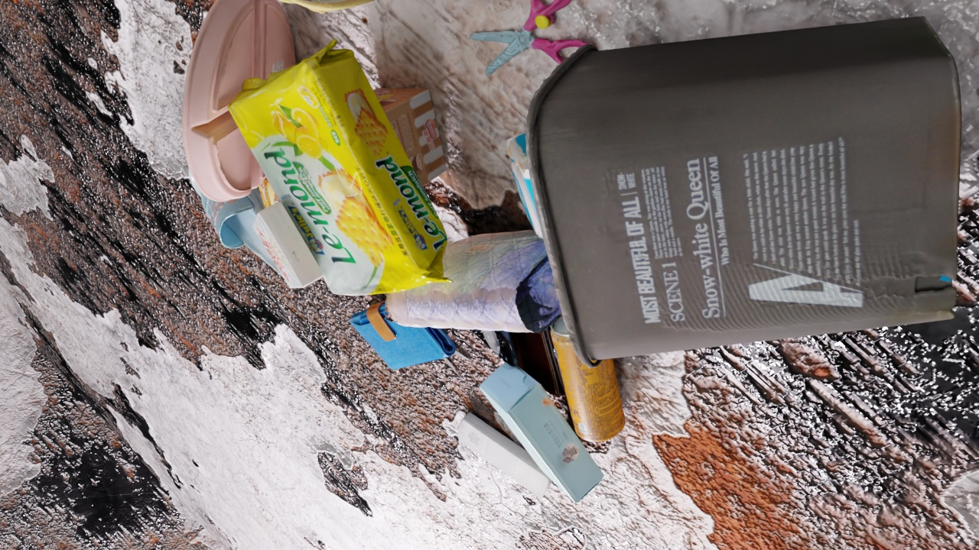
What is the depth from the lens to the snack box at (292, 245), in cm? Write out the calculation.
Opposite edges: (265, 208), (306, 286)
Real size across the line of sight ~ 9.4 cm
Size in the image = sqrt((306 - 265)**2 + (286 - 208)**2) = 88 px
Focal length ~ 700 px
Depth = focal length * real size / size in the image = 700 * 9.4 / 88 = 74.8 cm
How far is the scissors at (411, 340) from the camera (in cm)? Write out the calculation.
Opposite edges: (354, 314), (447, 358)
Real size across the line of sight ~ 14.0 cm
Size in the image = sqrt((447 - 354)**2 + (358 - 314)**2) = 103 px
Depth = focal length * real size / size in the image = 700 * 14.0 / 103 = 95.1 cm
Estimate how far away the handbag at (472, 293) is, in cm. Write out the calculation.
Opposite edges: (386, 296), (554, 281)
Real size across the line of sight ~ 17.2 cm
Size in the image = sqrt((554 - 386)**2 + (296 - 281)**2) = 169 px
Depth = focal length * real size / size in the image = 700 * 17.2 / 169 = 71.2 cm
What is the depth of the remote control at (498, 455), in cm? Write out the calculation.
Opposite edges: (459, 423), (548, 485)
Real size across the line of sight ~ 15.0 cm
Size in the image = sqrt((548 - 459)**2 + (485 - 423)**2) = 108 px
Depth = focal length * real size / size in the image = 700 * 15.0 / 108 = 97.2 cm
